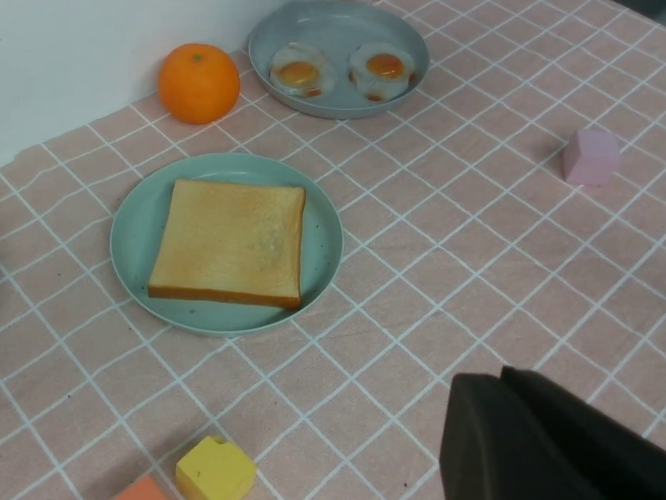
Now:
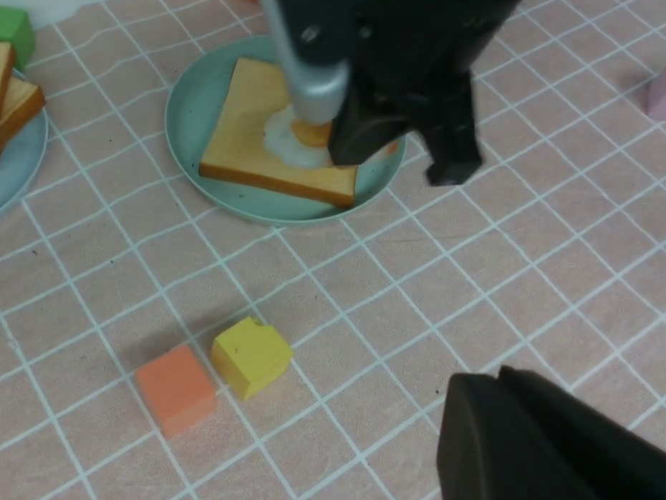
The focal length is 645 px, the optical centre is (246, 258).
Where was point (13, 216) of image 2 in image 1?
out of view
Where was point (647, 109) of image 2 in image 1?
[564, 175]
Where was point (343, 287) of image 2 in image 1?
[301, 389]
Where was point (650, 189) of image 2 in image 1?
[579, 251]
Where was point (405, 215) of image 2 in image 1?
[352, 309]
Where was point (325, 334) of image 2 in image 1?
[288, 440]
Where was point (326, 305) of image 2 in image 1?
[287, 410]
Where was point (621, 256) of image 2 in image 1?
[563, 321]
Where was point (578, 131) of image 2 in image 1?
[503, 205]
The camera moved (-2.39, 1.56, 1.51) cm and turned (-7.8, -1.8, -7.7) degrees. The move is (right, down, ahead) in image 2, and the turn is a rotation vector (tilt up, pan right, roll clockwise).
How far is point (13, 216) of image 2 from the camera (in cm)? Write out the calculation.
In image 1: out of view, so can't triangulate
Depth by eye ≈ 47.9 cm
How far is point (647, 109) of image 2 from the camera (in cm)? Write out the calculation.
In image 1: (564, 175)
Lens distortion: small
Corrected for the turn = (564, 175) rotated by (7.8, 1.8, 7.7) degrees = (612, 129)
Disparity in x = 612 − 647 = -35 px
Pixels from centre = 612 − 246 = 366 px
Depth = (focal length × move right − pixels from centre × move ahead) / disparity = (645 × (-2.39) − 366 × 1.51) / (-35) = (-1541.55 − 552.66) / (-35) = -2094.21 / (-35) = 59.8 cm
